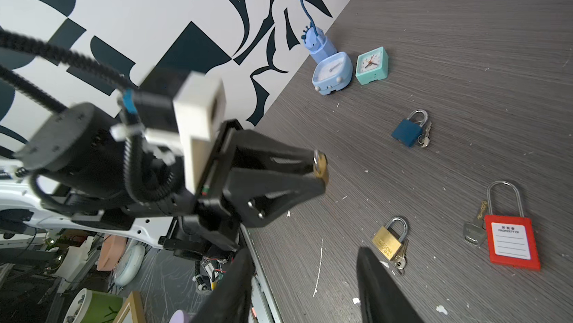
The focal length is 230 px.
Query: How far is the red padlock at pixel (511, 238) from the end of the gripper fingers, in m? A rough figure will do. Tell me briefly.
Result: 0.26 m, roughly.
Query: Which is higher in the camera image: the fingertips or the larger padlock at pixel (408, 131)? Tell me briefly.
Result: In the camera image, the larger padlock at pixel (408, 131) appears higher than the fingertips.
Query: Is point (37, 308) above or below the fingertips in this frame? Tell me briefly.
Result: In the frame, point (37, 308) is below the fingertips.
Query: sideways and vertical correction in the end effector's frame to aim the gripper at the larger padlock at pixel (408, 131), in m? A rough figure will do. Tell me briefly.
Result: Shift 0.17 m to the right and 0.09 m down.
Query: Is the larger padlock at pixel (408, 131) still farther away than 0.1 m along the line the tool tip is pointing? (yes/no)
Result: Yes.
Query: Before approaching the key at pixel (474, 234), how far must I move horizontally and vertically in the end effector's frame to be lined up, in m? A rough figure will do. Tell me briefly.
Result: Shift 0.20 m to the right and 0.14 m down.
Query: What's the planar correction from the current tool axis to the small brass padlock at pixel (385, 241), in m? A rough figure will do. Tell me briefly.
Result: It's 0.11 m to the right and 0.19 m down.
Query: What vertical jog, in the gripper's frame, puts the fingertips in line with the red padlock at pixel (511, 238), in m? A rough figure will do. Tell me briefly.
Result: You'd move 0.12 m down.
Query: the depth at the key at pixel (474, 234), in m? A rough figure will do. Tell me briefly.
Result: It's roughly 0.27 m from the lens.
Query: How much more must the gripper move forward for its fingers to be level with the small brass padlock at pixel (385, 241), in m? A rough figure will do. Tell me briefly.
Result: 0.16 m or so.
